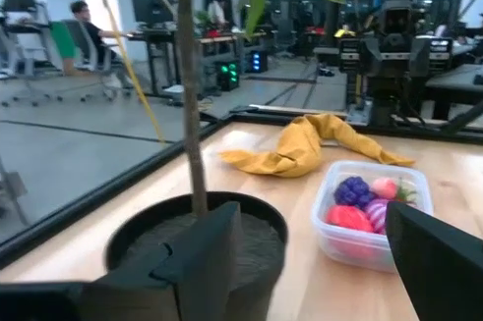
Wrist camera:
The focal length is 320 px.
the magenta striped ball fingertip range - 257 millimetres
the yellow cloth at column 294, row 160 camera depth - 527 millimetres
